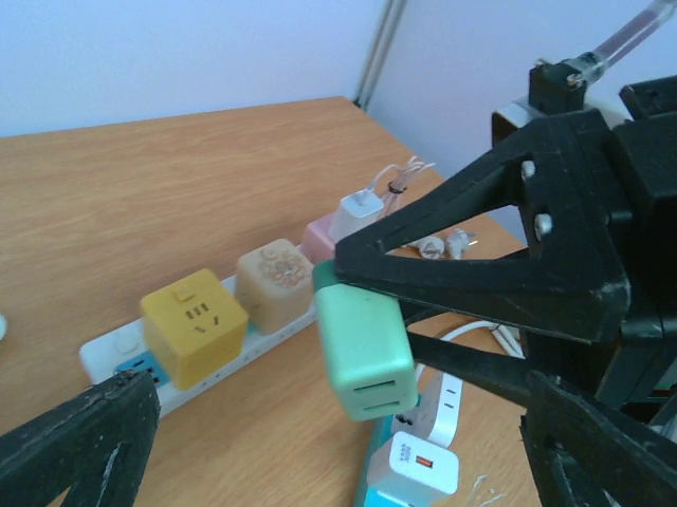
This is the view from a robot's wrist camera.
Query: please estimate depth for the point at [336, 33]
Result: 71.7 cm
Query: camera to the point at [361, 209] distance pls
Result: 37.5 cm
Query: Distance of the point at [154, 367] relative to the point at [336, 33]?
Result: 63.0 cm
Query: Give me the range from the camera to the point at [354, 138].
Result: 72.9 cm
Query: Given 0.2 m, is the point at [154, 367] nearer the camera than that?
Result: no
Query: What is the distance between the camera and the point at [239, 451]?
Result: 33.1 cm
